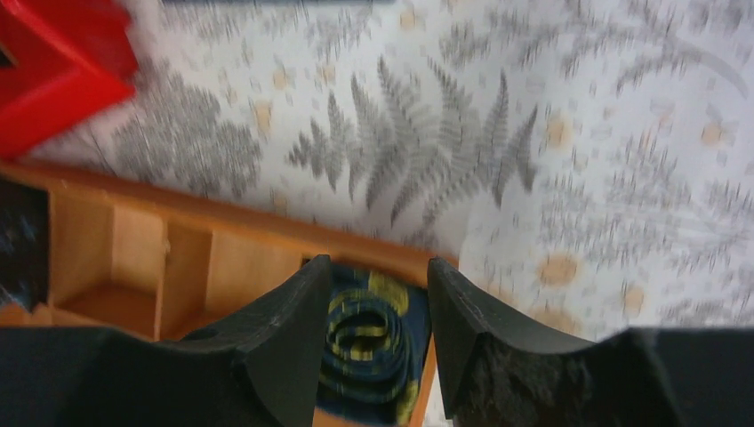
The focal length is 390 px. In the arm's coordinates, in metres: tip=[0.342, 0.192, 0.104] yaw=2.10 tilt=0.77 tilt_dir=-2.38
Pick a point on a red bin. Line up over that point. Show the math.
Red bin: at (69, 67)
Where the gripper would land: (414, 226)
Offset right in the image ≈ -0.196 m
Offset up in the image ≈ 0.097 m
Image right, in the arm's axes = (cos(yaw), sin(yaw)) = (cos(2.10), sin(2.10)) = (-0.505, 0.863)
Image up, in the arm's axes = (-sin(yaw), cos(yaw)) = (-0.863, -0.505)
Move = offset right * image right + offset up * image up = -0.196 * (-0.505, 0.863) + 0.097 * (-0.863, -0.505) = (0.015, -0.218) m
Target = tip + move = (0.342, 0.192) + (0.015, -0.218) = (0.357, -0.026) m
Length of the move = sqrt(0.015^2 + (-0.218)^2) = 0.219 m
Lined up before the move (within 0.02 m)? 0.219 >= 0.02, so no
